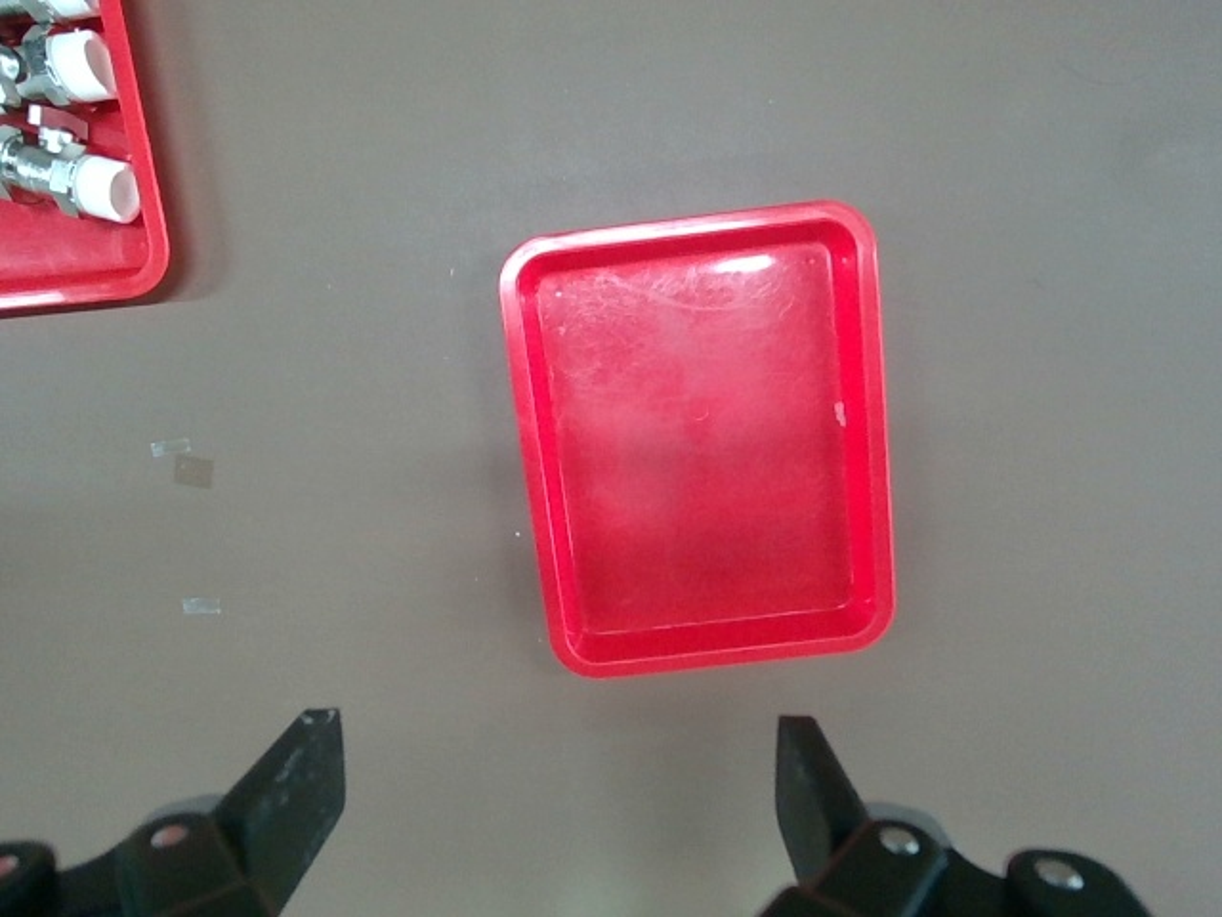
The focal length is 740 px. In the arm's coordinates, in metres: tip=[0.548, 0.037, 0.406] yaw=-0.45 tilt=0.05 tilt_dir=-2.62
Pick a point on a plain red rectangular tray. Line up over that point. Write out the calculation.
Plain red rectangular tray: at (699, 438)
Spot straight below the gripper: (611, 455)
Error right in the image: about 0.067 m
Error up in the image: about 0.012 m
Image right, in the arm's axes = (cos(yaw), sin(yaw)) = (cos(-0.45), sin(-0.45)) = (0.900, -0.435)
Image up, in the arm's axes = (-sin(yaw), cos(yaw)) = (0.435, 0.900)
Move = error right * image right + error up * image up = 0.067 * (0.900, -0.435) + 0.012 * (0.435, 0.900) = (0.066, -0.018) m
Target = tip + move = (0.548, 0.037) + (0.066, -0.018) = (0.614, 0.019) m
Length of the move = sqrt(0.066^2 + (-0.018)^2) = 0.068 m
Already lined up (within 0.02 m)? 0.068 >= 0.02, so no
